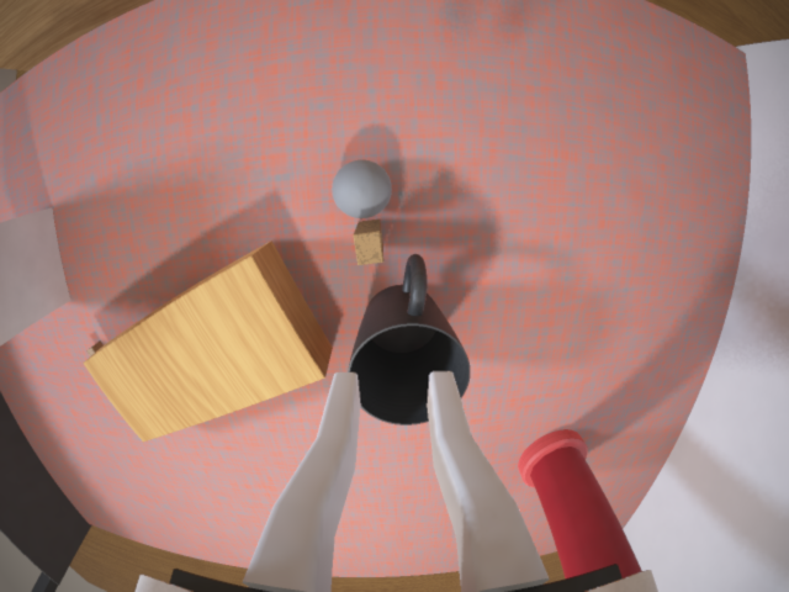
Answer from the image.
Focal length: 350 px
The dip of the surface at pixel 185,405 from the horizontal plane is 0°.
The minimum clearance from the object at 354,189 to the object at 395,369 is 3.8 centimetres.
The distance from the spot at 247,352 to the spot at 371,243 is 13.1 centimetres.
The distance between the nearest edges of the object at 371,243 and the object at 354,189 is 0.5 centimetres.
